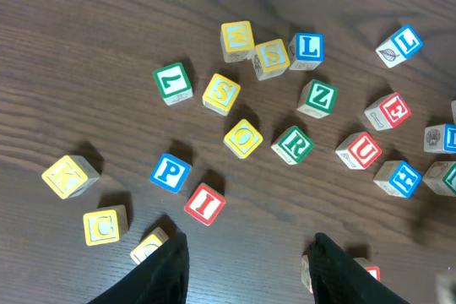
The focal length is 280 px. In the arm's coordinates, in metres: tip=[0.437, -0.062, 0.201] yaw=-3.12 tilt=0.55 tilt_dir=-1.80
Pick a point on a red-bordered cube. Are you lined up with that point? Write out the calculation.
Red-bordered cube: pixel (206, 203)
Spot straight below the gripper: (217, 200)
Offset right in the picture: about -0.011 m
Offset up in the picture: about -0.003 m
Picture right, in the arm's axes = (cos(yaw), sin(yaw)) = (cos(-3.12), sin(-3.12)) = (-1.000, -0.022)
Picture up, in the arm's axes = (-sin(yaw), cos(yaw)) = (0.022, -1.000)
Move = offset right * picture right + offset up * picture up = -0.011 * (-1.000, -0.022) + (-0.003) * (0.022, -1.000) = (0.011, 0.003) m
Goal = tip + move = (0.437, -0.062) + (0.011, 0.003) = (0.448, -0.059) m
Length of the move = sqrt(0.011^2 + 0.003^2) = 0.011 m
Lined up (within 0.02 m)? 0.011 < 0.02, so yes
